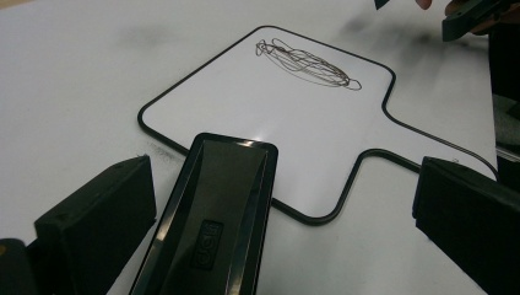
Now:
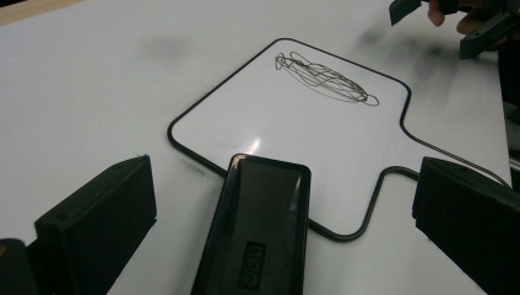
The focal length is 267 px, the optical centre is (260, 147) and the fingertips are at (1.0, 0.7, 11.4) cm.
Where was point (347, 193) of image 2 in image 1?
[322, 176]
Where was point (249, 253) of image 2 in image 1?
[205, 231]
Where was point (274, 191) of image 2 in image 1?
[236, 169]
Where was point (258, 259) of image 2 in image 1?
[213, 238]
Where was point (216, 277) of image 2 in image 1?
[166, 256]
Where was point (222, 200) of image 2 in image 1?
[181, 179]
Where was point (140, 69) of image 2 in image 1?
[116, 57]
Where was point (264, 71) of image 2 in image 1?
[243, 58]
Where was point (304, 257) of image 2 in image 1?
[264, 236]
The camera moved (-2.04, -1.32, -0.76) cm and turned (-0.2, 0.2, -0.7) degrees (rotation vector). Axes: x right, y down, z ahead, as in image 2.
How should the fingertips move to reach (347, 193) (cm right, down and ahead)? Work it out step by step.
Match in image 1: (322, 176)
Lens distortion: small
Without the rotation = (322, 176) rotated by (0.2, -0.2, 0.7) degrees = (321, 176)
Shift in x = 321 - 347 = -26 px
Pixels from centre = 321 - 260 = 61 px
Depth = (focal length × move right - pixels from centre × move ahead) / shift = (267 × (-2.04) - 61 × (-0.76)) / (-26) = (-544.68 - (-46.36)) / (-26) = -498.32 / (-26) = 19.2 cm
Right of the camera = (x - centre x) × depth / focal length = (347 - 260) × 19.2 / 267 = 6.3 cm
Down from the camera = (y - centre y) × depth / focal length = (193 - 147) × 19.2 / 267 = 3.3 cm
From the fingertips = (right, down, depth) - fingertips = (6.3, 3.3, 19.2) - (1.0, 0.7, 11.4) = (5.3, 2.6, 7.8) cm
Would the fingertips close on that exact spot? no
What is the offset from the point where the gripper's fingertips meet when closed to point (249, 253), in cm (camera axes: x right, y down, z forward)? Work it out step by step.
Match in image 1: (205, 231)
Lens distortion: small
Without the rotation = (205, 231) rotated by (0.2, -0.2, 0.7) degrees = (203, 229)
Shift in x = 203 - 249 = -46 px
Pixels from centre = 203 - 260 = -57 px
Depth = (focal length × move right - pixels from centre × move ahead) / shift = (267 × (-2.04) - (-57) × (-0.76)) / (-46) = (-544.68 - 43.32) / (-46) = -588 / (-46) = 12.8 cm
Right of the camera = (x - centre x) × depth / focal length = (249 - 260) × 12.8 / 267 = -0.5 cm
Down from the camera = (y - centre y) × depth / focal length = (253 - 147) × 12.8 / 267 = 5.1 cm
From the fingertips = (right, down, depth) - fingertips = (-0.5, 5.1, 12.8) - (1.0, 0.7, 11.4) = (-1.5, 4.4, 1.4) cm
Would the fingertips close on that exact spot? no
